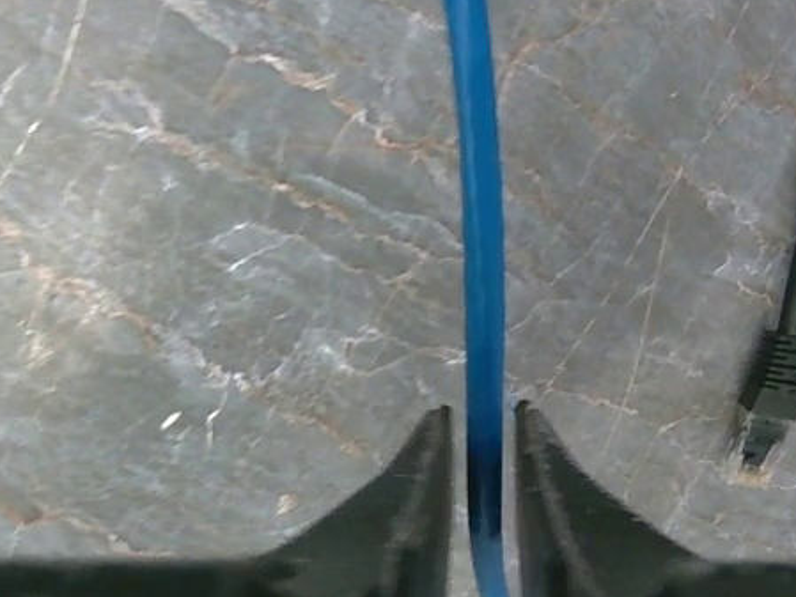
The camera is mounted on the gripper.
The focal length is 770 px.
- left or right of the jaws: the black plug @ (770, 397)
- Right.
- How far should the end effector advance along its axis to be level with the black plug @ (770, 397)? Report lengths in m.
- 0.03 m.
